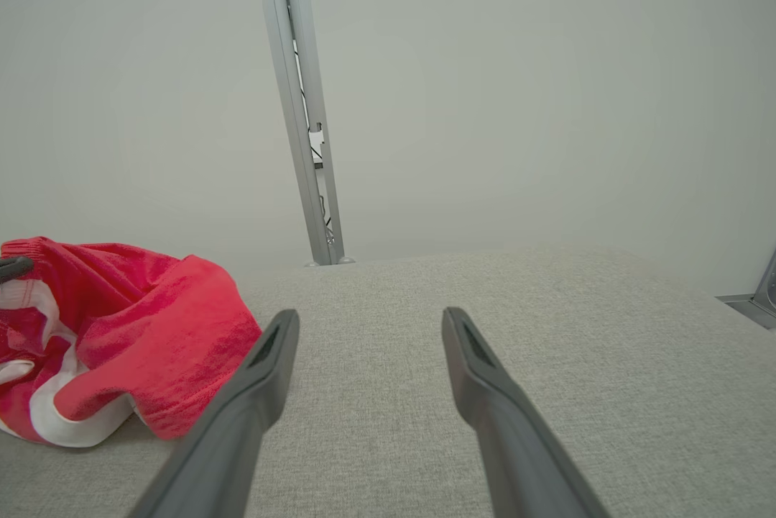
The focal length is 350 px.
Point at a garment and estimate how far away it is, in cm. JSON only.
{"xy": [121, 332], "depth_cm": 22.5}
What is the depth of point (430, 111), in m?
0.617
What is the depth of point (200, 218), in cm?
69.5
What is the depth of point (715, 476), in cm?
16.3
